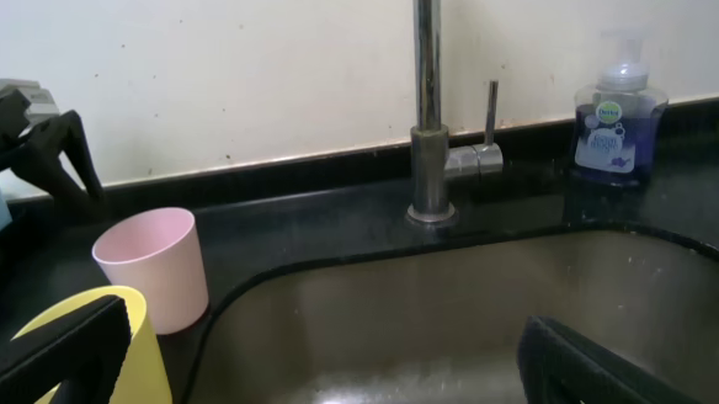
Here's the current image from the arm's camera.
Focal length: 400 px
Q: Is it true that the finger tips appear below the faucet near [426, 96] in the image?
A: yes
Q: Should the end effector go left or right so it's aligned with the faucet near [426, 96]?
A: right
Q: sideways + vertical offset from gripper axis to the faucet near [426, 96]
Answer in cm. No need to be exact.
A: 9 to the right, 3 down
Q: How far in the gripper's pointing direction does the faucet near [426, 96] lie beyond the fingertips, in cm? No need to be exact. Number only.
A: 31
